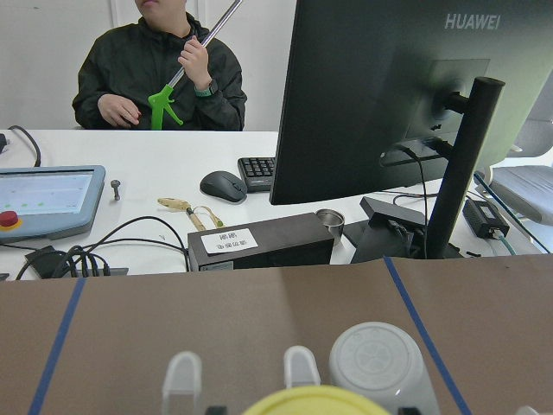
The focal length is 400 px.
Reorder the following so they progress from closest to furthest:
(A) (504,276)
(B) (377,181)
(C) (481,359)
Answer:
(C) (481,359)
(A) (504,276)
(B) (377,181)

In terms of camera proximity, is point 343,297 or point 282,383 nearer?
point 282,383

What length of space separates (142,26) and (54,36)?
1074 millimetres

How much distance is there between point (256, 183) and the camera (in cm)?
88.4

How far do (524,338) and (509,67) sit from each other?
40.8cm

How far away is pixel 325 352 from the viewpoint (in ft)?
1.410

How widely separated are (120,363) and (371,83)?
0.447 meters

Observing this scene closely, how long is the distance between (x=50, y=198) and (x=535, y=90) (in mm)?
910

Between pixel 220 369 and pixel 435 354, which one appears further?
pixel 435 354

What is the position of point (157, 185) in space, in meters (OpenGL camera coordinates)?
(-0.262, 0.045, -0.875)

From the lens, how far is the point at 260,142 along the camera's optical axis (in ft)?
3.617

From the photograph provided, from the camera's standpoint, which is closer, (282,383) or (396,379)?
(396,379)

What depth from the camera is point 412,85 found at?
22.06 inches

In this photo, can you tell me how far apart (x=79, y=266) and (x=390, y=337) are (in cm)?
52.4

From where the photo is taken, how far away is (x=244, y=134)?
3.732 feet

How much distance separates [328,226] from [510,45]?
15.53 inches

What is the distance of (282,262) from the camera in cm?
64.0

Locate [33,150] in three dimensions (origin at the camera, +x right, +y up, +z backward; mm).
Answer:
(-589, 134, -962)

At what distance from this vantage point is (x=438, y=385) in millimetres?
407

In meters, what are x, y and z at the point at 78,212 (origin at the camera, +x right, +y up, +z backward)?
(-0.361, -0.011, -0.723)

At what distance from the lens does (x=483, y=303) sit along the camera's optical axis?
20.07 inches

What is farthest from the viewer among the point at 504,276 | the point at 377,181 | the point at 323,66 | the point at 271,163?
the point at 271,163

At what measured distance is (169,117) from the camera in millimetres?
1259
